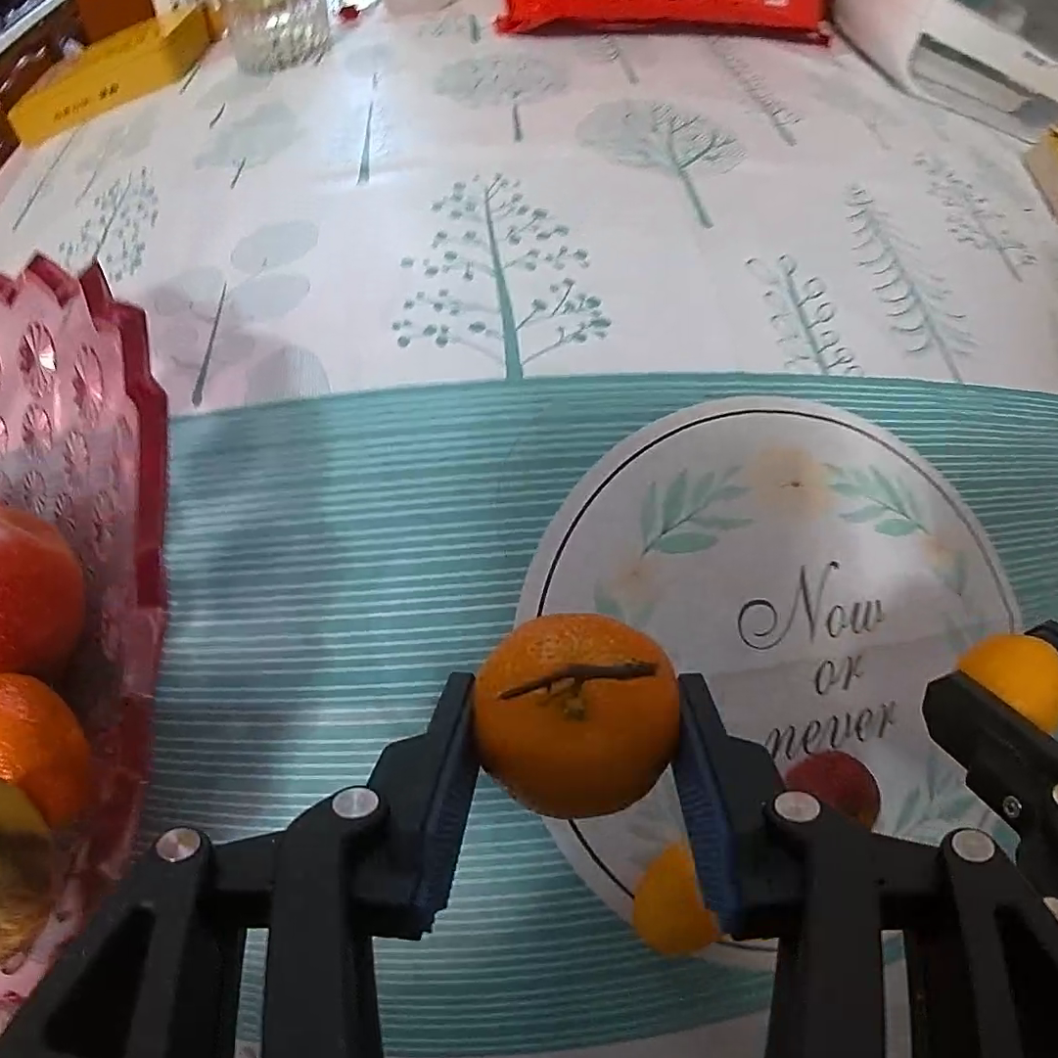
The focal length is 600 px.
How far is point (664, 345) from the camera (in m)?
0.224
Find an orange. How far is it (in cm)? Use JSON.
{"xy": [577, 696], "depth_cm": 9.6}
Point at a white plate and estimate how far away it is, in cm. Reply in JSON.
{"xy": [790, 550], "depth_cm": 19.8}
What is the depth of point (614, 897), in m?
0.156
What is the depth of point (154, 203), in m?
0.242
